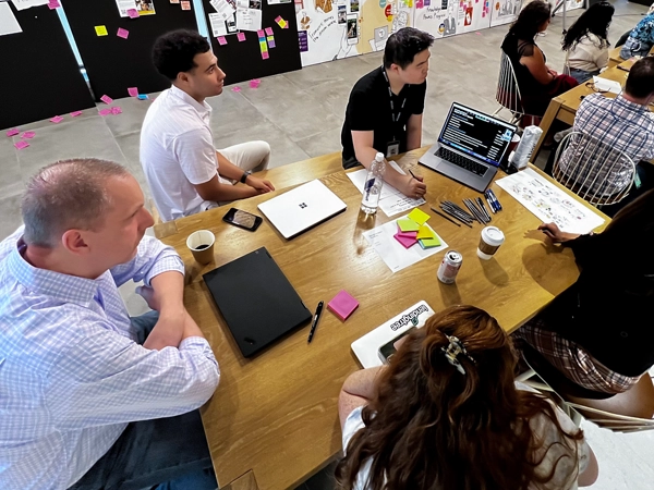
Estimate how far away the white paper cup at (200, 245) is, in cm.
128.7
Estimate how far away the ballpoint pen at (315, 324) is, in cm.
116.1
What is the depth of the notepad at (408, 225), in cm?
146.6
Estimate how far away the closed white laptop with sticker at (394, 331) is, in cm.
114.1
